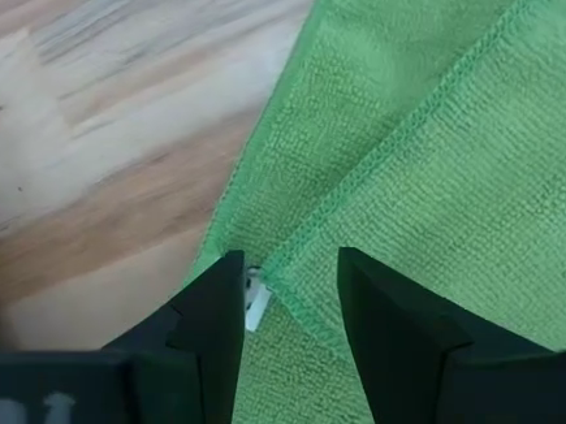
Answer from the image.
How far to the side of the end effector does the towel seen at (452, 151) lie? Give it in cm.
right by 5.1 cm
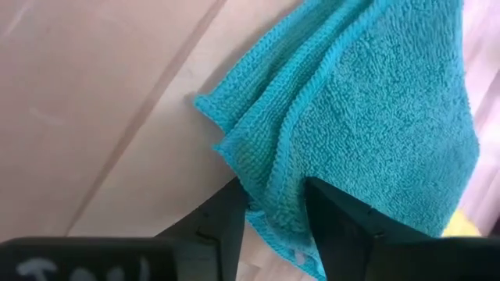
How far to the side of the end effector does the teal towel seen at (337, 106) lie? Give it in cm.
right by 2.6 cm
